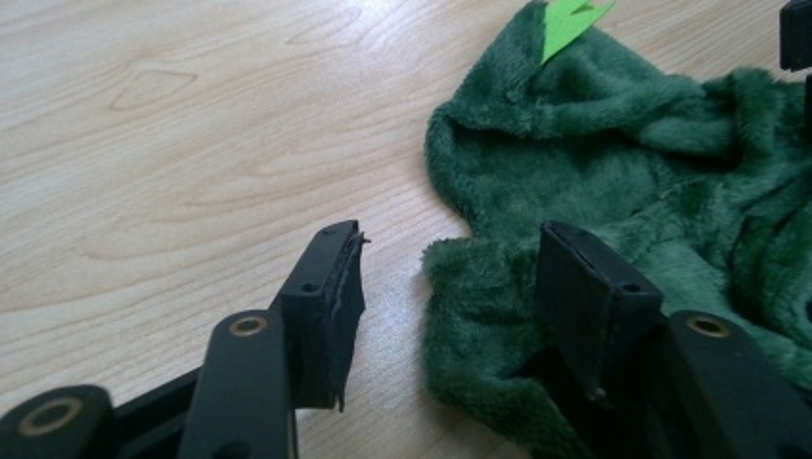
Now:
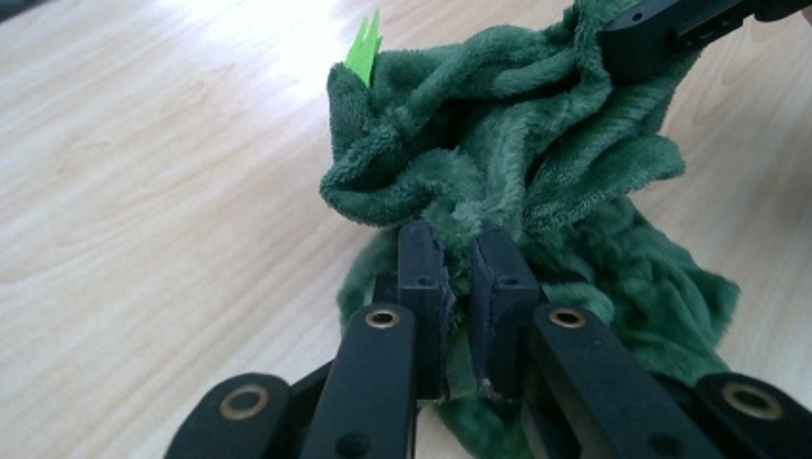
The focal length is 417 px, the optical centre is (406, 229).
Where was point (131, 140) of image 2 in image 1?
[236, 81]
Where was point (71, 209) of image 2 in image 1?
[120, 186]
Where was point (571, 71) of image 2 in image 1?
moved
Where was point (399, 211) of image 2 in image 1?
moved
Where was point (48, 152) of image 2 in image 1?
[96, 66]
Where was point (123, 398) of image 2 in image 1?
out of view
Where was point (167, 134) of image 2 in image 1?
[297, 87]
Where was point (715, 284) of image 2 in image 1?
out of view
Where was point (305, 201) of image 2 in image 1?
hidden
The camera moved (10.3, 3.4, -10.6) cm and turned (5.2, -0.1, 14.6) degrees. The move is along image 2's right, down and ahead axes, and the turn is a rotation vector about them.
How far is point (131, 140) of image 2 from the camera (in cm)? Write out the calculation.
Match in image 1: (236, 81)
Lens distortion: small
With the camera's turn undone = (236, 81) rotated by (-5.2, 0.1, -14.6) degrees = (214, 168)
Parallax in x = 214 - 131 = 83 px
Pixels from centre = 214 - 406 = -192 px
Depth = (focal length * move right - pixels from centre * move ahead) / parallax = (417 * 10.3 - (-192) * (-10.6)) / 83 = (4295.1 - 2035.2) / 83 = 2259.9 / 83 = 27.2 cm
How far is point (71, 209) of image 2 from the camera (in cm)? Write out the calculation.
Match in image 1: (120, 186)
Lens distortion: small
With the camera's turn undone = (120, 186) rotated by (-5.2, 0.1, -14.6) degrees = (123, 297)
Parallax in y = 297 - 209 = 88 px
Pixels from centre = 297 - 229 = 68 px
Depth = (focal length * move down - pixels from centre * move ahead) / parallax = (417 * 3.4 - 68 * (-10.6)) / 88 = (1417.8 - (-720.8)) / 88 = 2138.6 / 88 = 24.3 cm
